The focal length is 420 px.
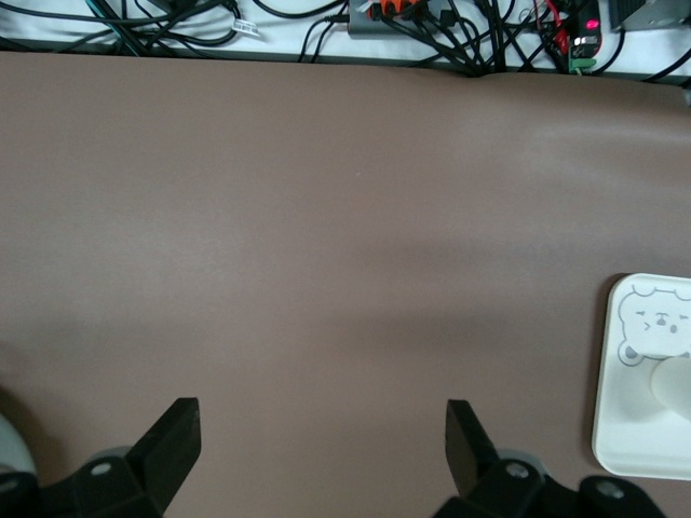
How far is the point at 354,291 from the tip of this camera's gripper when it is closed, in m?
0.28

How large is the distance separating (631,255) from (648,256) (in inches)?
0.81

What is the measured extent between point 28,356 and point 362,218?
0.36m

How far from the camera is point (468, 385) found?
0.45 metres

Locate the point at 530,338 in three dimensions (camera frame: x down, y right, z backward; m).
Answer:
(0.081, 0.198, -0.455)

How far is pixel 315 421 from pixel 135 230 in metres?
0.27

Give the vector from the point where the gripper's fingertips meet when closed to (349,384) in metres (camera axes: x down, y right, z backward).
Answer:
(0.065, 0.011, -0.277)

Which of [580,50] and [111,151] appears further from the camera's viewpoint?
[580,50]

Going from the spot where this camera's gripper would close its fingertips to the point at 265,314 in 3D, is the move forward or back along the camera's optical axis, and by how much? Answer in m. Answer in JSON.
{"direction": "forward", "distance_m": 0.270}

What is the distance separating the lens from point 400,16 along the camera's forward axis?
17.40 inches

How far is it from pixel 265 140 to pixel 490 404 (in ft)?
1.21

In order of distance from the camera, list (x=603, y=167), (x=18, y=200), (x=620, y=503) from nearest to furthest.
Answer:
(x=620, y=503) → (x=18, y=200) → (x=603, y=167)

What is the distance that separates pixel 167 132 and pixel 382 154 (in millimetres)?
222

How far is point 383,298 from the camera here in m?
0.44

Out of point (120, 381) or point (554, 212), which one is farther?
point (554, 212)

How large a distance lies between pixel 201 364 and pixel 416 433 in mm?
238

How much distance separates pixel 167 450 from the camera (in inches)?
4.96

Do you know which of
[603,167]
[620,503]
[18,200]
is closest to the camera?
[620,503]

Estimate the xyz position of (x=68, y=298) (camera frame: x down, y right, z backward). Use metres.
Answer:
(0.035, -0.283, -0.419)

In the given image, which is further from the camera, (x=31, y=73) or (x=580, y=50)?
(x=580, y=50)

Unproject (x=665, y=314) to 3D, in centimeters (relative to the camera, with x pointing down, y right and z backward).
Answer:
(5.7, 35.3, -46.3)

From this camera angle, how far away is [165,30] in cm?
43.5

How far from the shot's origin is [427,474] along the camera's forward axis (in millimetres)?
448

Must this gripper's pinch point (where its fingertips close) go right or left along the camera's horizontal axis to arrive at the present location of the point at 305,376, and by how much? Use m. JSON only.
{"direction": "left", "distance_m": 0.036}

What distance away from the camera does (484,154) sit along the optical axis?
450mm

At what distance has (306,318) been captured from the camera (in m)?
0.44

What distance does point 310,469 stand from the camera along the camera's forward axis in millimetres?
438
